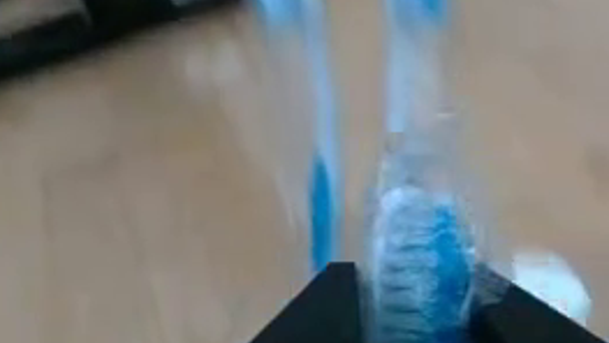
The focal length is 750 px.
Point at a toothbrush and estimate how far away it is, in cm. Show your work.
Position in the image: (422, 249)
Edge pixels: (370, 237), (472, 239)
Span in the image = √((472 − 370)² + (239 − 237)²) = 102 px
Actual span ≈ 1.4 cm
Depth = focal length × actual span ÷ span in the image = 750 × 1.4 ÷ 102 = 10.3 cm
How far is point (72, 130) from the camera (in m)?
0.47
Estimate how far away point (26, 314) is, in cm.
34.1
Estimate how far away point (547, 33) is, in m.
0.44
